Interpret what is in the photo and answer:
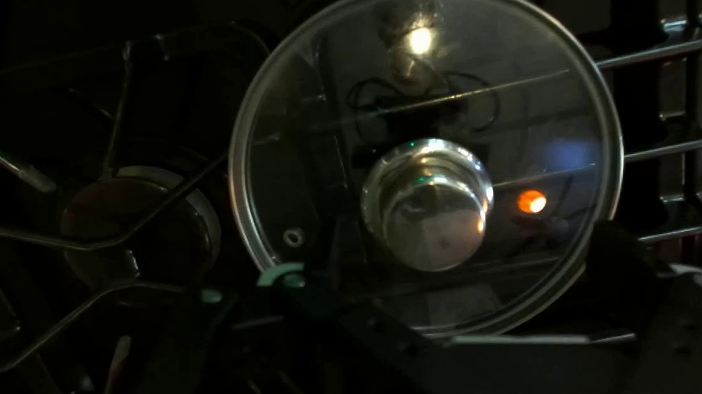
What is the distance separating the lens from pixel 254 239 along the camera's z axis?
0.241 meters

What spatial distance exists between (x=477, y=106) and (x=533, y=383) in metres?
0.165

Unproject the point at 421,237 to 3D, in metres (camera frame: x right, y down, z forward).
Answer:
(0.029, 0.017, 0.190)

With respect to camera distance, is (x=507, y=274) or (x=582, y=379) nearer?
(x=582, y=379)

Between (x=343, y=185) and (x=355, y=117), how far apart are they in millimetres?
45

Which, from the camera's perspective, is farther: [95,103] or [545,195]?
[95,103]

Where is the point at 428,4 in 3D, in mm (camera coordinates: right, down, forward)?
(34, -85, 202)

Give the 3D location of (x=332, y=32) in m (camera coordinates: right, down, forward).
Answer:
(-0.008, -0.074, 0.207)

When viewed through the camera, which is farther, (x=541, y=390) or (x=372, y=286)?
(x=372, y=286)

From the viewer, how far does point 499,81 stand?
21.9cm

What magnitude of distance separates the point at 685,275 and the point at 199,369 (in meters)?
0.119

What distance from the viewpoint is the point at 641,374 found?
2.96 inches

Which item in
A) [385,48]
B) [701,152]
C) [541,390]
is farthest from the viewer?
[701,152]

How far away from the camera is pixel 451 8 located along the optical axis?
0.203m

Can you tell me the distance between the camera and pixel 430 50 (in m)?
0.216

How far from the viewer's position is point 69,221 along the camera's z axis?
28.5 cm

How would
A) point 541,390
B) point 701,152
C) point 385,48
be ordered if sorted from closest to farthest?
point 541,390, point 385,48, point 701,152

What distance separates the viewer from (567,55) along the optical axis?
204 millimetres

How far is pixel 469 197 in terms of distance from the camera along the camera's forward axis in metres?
0.184

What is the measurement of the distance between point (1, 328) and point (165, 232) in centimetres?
13.3

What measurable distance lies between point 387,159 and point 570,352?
12.5 centimetres

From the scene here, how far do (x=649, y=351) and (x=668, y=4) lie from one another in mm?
222

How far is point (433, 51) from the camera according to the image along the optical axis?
21.6 cm
